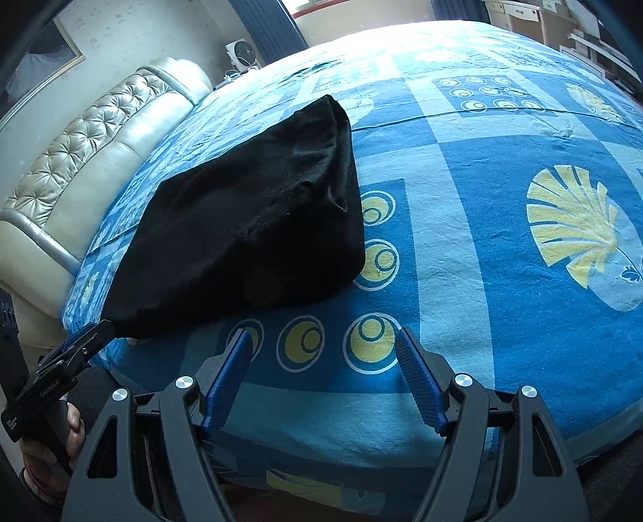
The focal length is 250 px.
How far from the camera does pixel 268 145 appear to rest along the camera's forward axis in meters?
0.199

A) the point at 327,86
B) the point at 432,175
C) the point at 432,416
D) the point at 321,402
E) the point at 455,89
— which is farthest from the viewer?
the point at 327,86

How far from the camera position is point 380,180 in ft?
0.635

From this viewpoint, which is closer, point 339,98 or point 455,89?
point 455,89

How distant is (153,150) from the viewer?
0.960 meters

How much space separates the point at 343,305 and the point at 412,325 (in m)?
0.044

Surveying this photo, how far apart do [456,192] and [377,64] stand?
0.467 meters

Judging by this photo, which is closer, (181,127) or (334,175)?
(334,175)

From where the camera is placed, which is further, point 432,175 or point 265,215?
point 432,175

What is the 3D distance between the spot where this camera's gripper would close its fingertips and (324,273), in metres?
0.035

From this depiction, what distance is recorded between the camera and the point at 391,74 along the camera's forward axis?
13.13 inches

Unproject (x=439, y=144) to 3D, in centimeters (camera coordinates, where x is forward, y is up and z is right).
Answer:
(19.0, 11.6, 10.7)

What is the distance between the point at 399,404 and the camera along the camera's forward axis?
4.22 inches

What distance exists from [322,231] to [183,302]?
10.5 centimetres

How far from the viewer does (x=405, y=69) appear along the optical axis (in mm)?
331

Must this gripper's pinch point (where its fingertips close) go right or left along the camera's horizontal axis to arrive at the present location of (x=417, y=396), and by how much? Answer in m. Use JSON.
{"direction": "right", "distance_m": 0.035}

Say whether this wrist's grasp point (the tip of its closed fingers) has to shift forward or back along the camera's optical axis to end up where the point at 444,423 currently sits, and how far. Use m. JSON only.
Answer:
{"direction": "back", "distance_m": 0.071}

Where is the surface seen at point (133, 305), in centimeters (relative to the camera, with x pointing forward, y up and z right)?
(16.8, -3.2, -17.0)

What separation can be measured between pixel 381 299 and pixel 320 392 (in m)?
0.065

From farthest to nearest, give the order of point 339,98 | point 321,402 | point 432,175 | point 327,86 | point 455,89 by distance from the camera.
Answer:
point 327,86 > point 339,98 > point 455,89 > point 432,175 > point 321,402

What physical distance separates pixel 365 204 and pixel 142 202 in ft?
2.129

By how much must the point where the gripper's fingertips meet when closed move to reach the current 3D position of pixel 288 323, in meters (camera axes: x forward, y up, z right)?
(0.029, 0.001, -0.025)

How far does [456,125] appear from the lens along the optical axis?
0.642 ft

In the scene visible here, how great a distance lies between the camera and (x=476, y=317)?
11.3 centimetres

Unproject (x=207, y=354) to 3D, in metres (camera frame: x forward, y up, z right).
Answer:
(0.169, -0.067, -0.092)

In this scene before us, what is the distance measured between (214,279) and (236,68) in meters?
2.747

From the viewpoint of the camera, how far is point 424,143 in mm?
198
